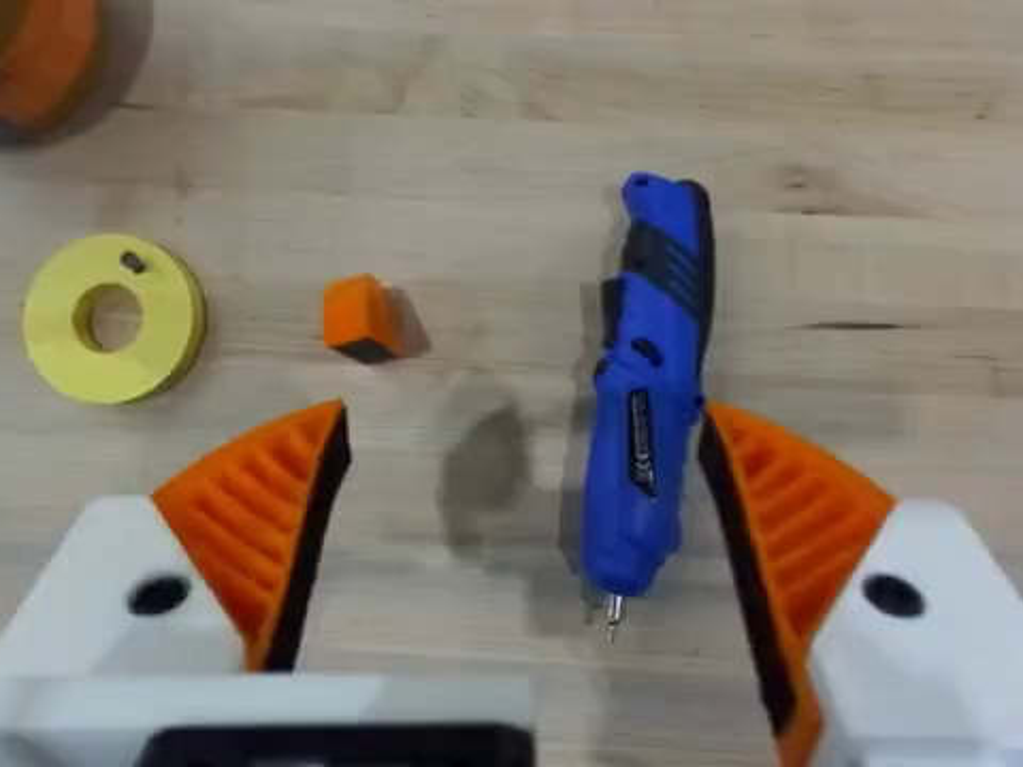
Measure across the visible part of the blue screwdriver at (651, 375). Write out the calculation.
True span ≈ 20.4 cm
Endpoints: (633, 595), (667, 180)
Span in pixels = sqrt((667 - 633)^2 + (595 - 180)^2) = 416 px
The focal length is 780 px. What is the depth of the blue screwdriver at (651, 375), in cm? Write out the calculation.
Depth = focal length * true span / span in pixels = 780 * 20.4 / 416 = 38.2 cm
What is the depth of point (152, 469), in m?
0.418
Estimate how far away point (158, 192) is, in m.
0.430
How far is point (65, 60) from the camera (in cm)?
39.7
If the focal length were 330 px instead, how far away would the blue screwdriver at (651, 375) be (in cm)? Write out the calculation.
Depth = focal length * true span / span in pixels = 330 * 20.4 / 416 = 16.2 cm
